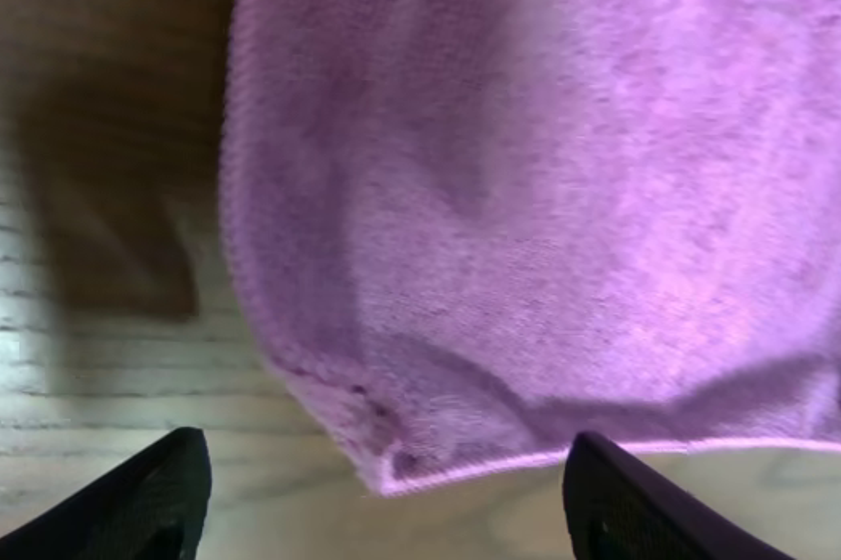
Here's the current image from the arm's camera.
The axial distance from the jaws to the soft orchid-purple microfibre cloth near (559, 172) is 73 millimeters.
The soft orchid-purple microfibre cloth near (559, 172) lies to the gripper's right.
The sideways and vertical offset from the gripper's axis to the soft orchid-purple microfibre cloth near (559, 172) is 50 millimeters to the right and 33 millimeters up.
